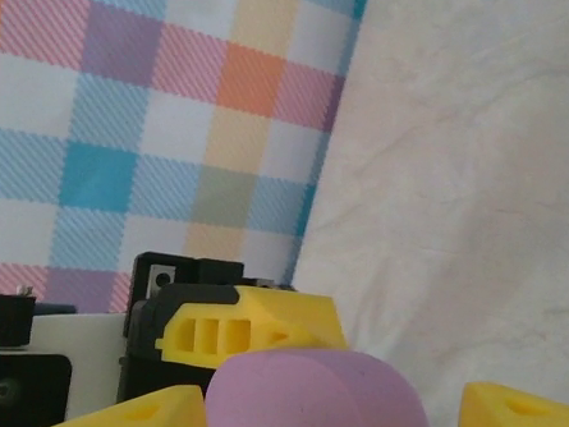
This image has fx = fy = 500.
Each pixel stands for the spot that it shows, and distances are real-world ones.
1. what is distance between the spot at <82, 334> and the spot at <23, 320>
Reply in plain English.
2.5 cm
2. I want to know how far the spot at <276, 171> is from the spot at <175, 108>. Reply in plain English.
roughly 17.8 cm
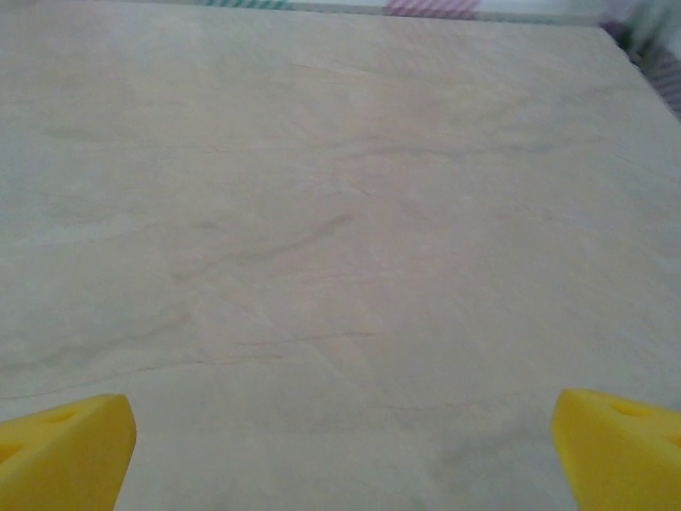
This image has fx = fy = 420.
3. what is distance between the spot at <218, 410> and the spot at <90, 479>
Reply in plain English.
8.5 cm
4. I want to know how far the spot at <670, 329> is from the spot at <550, 33>. Reply in plain English.
roughly 29.7 cm
